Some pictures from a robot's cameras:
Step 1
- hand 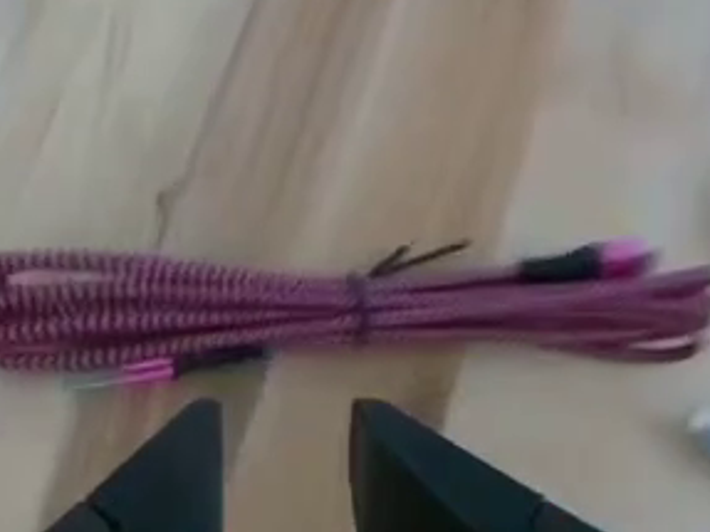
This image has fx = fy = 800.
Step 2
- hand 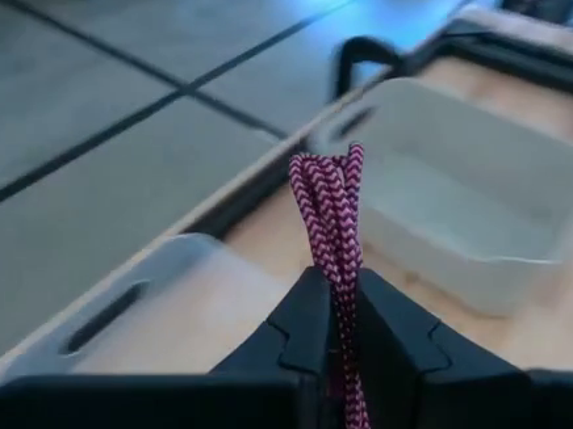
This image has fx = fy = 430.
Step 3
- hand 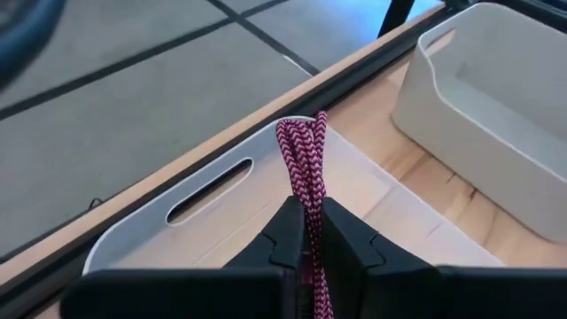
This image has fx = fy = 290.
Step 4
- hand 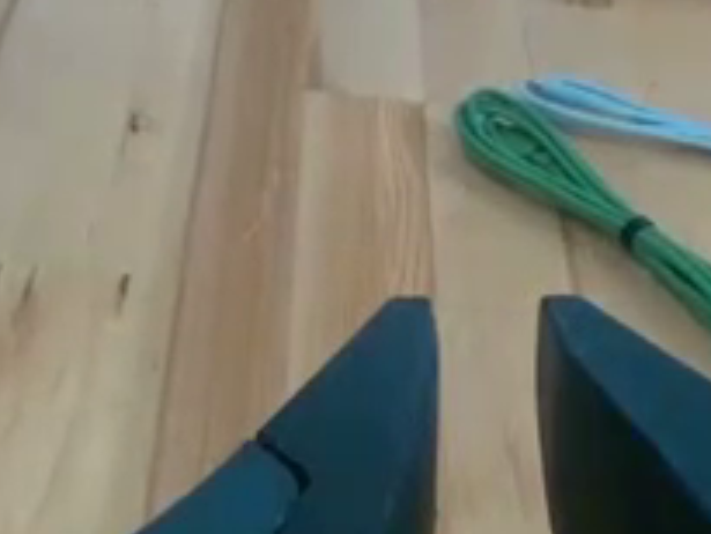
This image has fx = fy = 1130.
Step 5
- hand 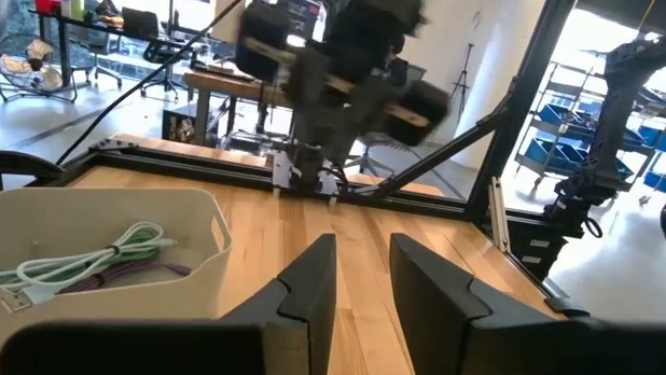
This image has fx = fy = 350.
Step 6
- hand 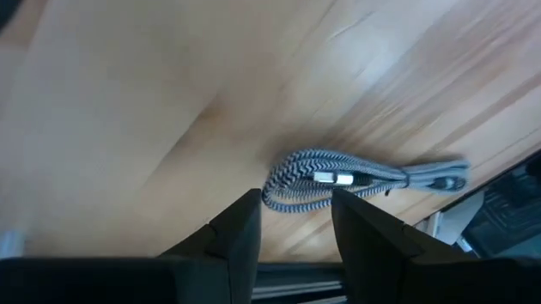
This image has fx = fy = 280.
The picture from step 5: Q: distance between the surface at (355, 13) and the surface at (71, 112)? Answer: approx. 156.0 inches
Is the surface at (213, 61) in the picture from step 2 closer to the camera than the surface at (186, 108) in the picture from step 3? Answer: no
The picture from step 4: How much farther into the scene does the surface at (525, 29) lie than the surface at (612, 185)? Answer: approx. 2.5 inches
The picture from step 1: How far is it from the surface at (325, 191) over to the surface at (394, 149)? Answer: approx. 0.8 inches
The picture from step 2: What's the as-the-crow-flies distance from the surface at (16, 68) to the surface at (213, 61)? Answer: approx. 43.8 inches
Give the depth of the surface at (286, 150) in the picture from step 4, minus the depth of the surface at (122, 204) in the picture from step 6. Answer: 11.2 inches
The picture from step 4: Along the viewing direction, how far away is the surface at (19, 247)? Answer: approx. 13.4 inches
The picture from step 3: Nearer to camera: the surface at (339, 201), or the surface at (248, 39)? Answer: the surface at (339, 201)
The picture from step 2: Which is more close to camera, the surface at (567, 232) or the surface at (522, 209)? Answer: the surface at (567, 232)
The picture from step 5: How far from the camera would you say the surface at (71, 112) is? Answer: approx. 129.3 inches
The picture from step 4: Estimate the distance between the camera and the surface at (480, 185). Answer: approx. 15.1 inches
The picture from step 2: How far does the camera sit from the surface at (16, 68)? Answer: approx. 95.8 inches
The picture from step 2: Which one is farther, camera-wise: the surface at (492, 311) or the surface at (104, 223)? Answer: the surface at (104, 223)
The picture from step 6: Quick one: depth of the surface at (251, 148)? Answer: approx. 4.1 inches
